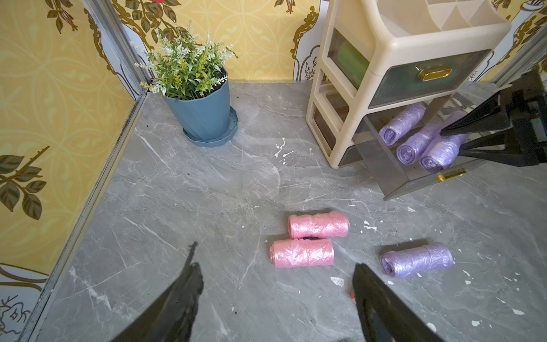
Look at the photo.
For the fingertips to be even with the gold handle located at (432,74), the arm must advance 0.233 meters.
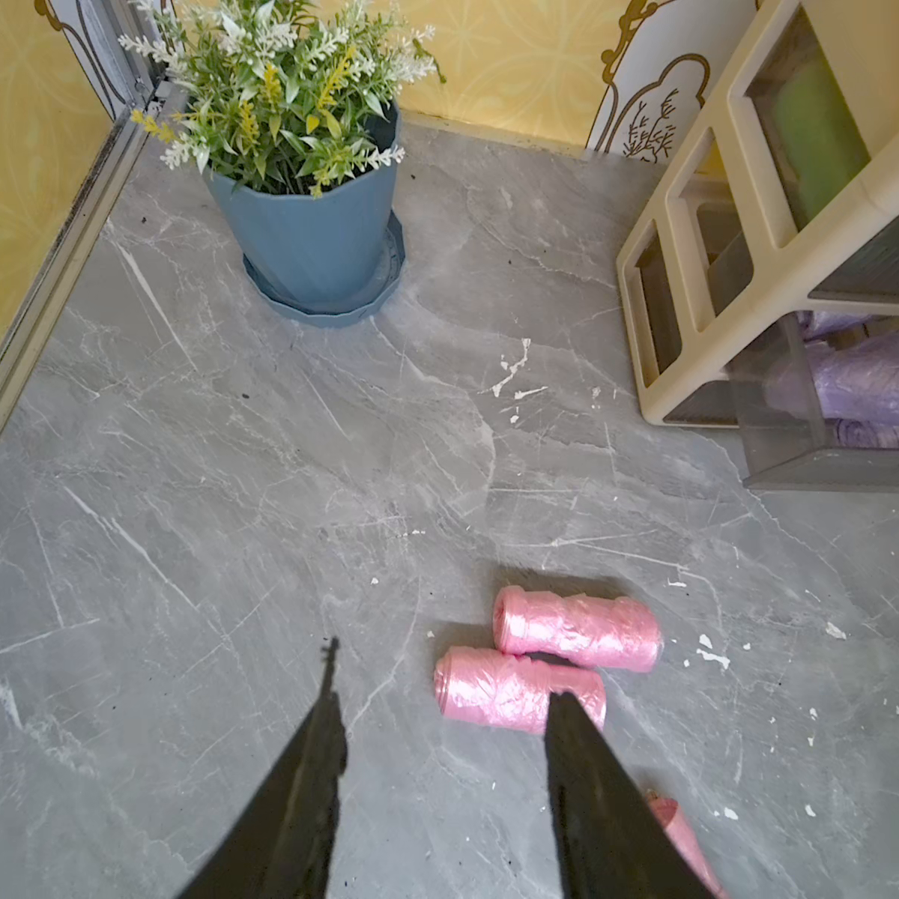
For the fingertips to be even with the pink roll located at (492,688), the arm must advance 0.139 meters.
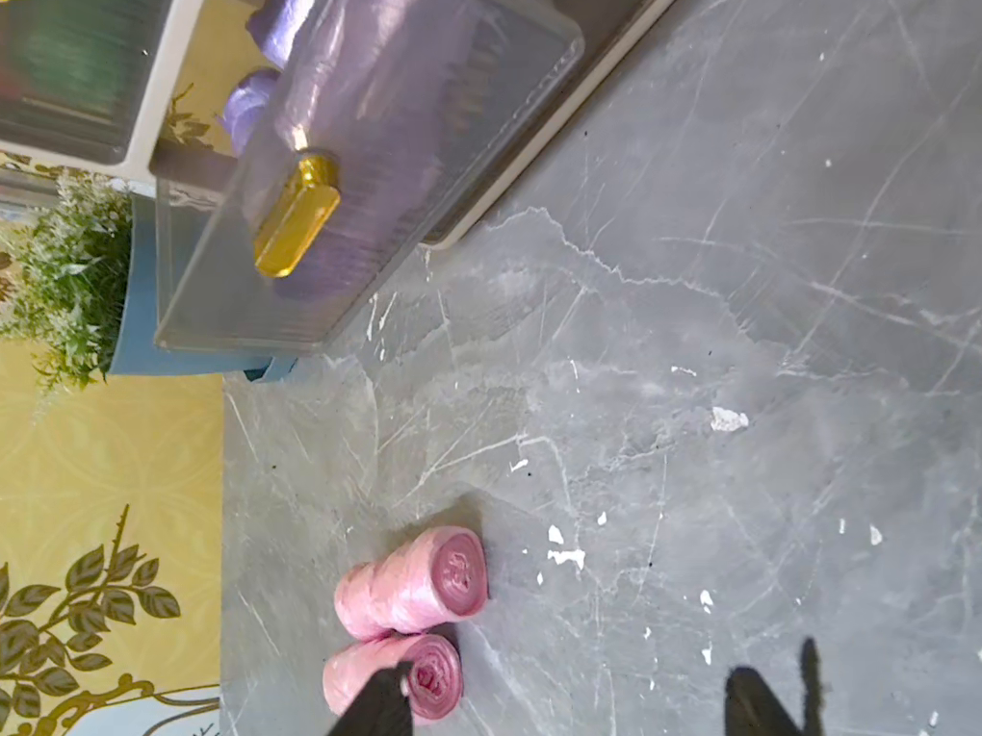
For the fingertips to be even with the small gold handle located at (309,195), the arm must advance 0.122 meters.
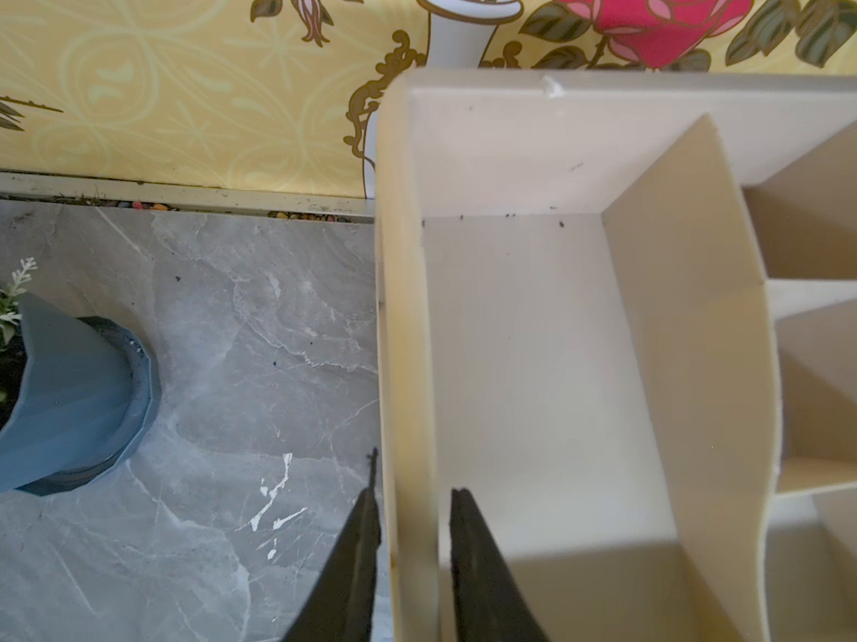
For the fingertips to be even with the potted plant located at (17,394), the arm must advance 0.102 meters.
